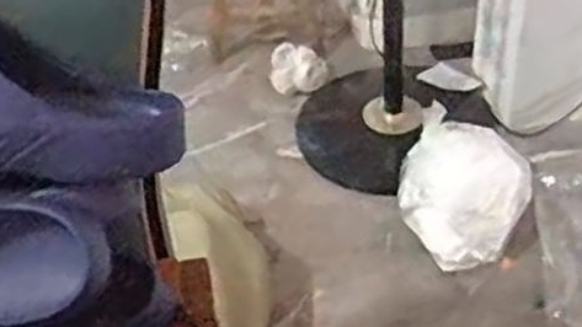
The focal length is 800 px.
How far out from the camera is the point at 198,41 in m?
1.955

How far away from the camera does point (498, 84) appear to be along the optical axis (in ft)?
5.472

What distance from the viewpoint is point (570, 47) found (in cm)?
155.3

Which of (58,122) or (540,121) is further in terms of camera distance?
(540,121)

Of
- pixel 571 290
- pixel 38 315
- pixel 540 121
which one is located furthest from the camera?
pixel 540 121

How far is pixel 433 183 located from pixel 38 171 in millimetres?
920

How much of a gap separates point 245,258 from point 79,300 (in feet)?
2.504

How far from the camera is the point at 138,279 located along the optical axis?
63.6 cm

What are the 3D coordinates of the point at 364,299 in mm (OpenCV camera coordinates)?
(130, 239, 1402)

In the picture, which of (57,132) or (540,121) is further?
(540,121)

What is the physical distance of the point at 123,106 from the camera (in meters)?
0.623

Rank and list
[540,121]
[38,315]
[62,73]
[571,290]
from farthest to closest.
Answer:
1. [540,121]
2. [571,290]
3. [62,73]
4. [38,315]

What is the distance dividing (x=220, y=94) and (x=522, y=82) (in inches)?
26.53

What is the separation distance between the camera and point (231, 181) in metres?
1.632

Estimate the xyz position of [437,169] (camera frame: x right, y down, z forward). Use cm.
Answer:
(25.6, 1.0, 139.4)

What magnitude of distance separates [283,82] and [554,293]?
806mm

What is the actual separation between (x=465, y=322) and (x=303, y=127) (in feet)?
1.954

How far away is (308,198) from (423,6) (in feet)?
2.064

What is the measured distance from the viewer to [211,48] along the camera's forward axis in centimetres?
196.5

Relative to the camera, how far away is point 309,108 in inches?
69.80

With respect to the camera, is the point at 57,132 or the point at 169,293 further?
the point at 169,293

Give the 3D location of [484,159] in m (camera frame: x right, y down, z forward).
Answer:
(0.338, -0.007, 1.395)

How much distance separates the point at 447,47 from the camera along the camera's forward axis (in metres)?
1.965
